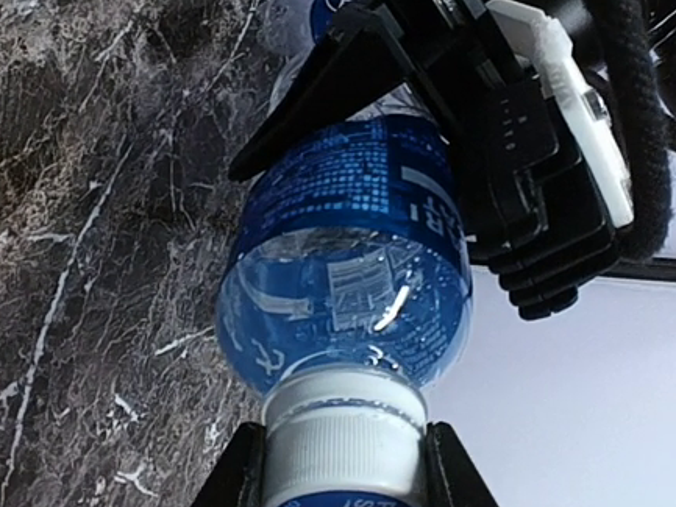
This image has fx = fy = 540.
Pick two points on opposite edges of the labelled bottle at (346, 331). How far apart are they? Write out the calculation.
Real size ~ 5.7 cm
Endpoints: (217, 331), (466, 331)
Apparent size = 466 - 217 = 249 px
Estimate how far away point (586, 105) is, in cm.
9.7
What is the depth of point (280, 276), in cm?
11.2
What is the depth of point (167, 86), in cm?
41.0
